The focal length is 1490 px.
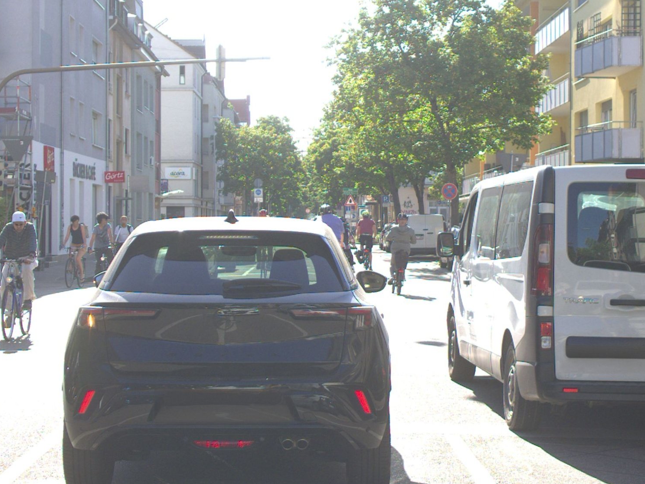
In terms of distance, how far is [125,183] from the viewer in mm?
64264

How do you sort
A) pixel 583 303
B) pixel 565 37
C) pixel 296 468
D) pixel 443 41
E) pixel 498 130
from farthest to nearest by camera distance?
pixel 565 37 → pixel 498 130 → pixel 443 41 → pixel 583 303 → pixel 296 468

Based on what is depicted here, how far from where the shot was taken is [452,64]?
51.4m

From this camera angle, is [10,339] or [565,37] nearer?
[10,339]

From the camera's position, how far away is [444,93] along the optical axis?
167 feet

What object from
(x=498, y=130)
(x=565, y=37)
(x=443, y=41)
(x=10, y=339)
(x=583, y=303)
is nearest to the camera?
(x=583, y=303)

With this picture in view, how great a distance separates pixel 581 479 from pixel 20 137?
30.1m

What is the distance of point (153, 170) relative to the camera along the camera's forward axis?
73.4 meters

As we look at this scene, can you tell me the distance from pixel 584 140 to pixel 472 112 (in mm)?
8211

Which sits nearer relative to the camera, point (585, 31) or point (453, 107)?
point (453, 107)

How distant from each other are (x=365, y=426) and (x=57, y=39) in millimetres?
40475

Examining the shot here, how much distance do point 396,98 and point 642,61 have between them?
10.4 meters

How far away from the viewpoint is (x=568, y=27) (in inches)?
2403

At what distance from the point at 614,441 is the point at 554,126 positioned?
46.2 meters

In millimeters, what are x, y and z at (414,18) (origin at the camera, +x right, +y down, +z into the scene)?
(3261, -7904, 52903)

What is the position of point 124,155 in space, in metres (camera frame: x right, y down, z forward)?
(-8.56, -3.70, 64.18)

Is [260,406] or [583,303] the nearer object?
[260,406]

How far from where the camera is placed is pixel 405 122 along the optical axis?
57.0 metres

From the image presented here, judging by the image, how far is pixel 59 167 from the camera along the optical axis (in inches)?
1833

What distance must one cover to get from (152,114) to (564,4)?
68.5 ft

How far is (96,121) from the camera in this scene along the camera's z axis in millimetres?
55135

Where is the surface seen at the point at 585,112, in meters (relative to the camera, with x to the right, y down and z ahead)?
(10.14, -4.97, 57.35)

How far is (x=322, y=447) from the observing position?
7.53 m
